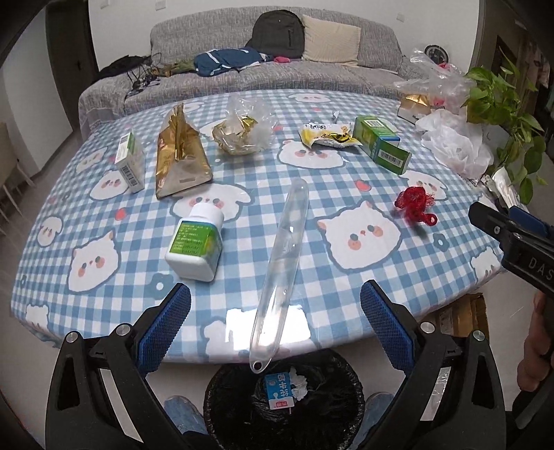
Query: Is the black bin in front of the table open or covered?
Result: The black bin is open at the top.
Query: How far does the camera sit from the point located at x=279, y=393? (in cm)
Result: Approximately 43.3 centimetres.
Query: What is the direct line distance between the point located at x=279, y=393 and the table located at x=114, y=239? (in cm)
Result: Approximately 51.8 centimetres.
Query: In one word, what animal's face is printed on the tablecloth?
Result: Cat
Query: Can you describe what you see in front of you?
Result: I see a table with a blue-and-white cloth holding several packages, a long clear tube and a small red object, with a black bin in front, a grey sofa behind and black robot arms around it.
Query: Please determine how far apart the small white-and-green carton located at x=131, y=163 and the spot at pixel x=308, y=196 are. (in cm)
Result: Approximately 24.7 centimetres.
